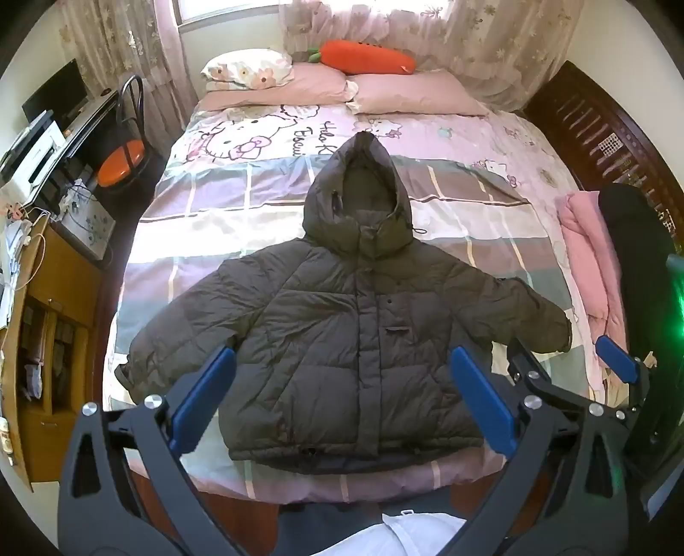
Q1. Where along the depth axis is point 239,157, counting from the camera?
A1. 78.7 centimetres.

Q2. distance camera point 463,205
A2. 77.7 centimetres.

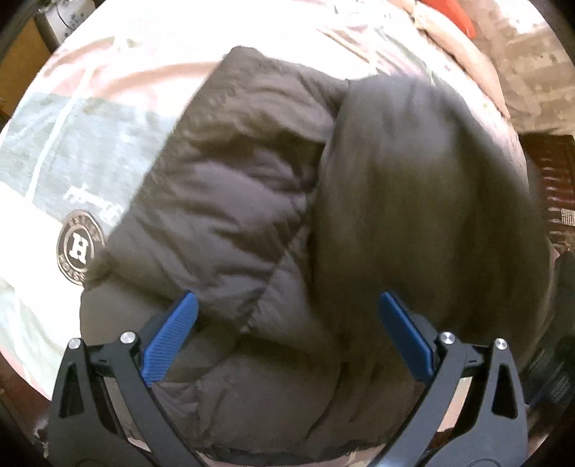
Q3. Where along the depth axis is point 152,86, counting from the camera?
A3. 18.4 centimetres.

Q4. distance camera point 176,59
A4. 18.9 centimetres.

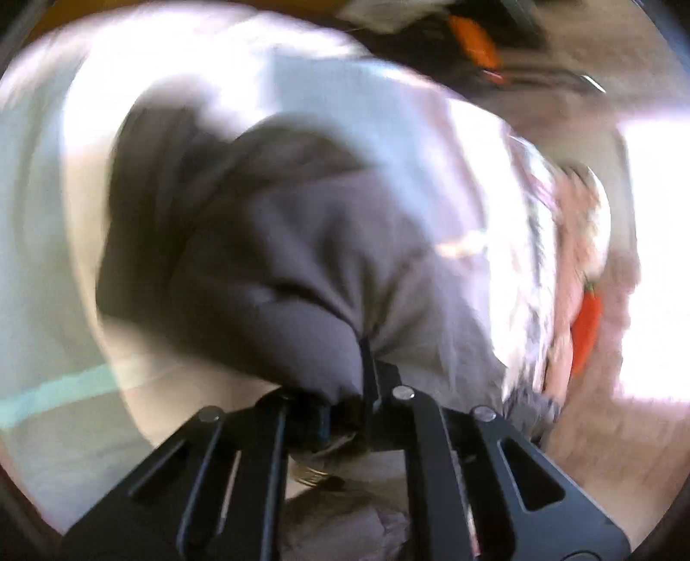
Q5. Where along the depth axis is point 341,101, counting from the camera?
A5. 14.2 centimetres.

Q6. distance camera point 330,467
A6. 9.0 centimetres.

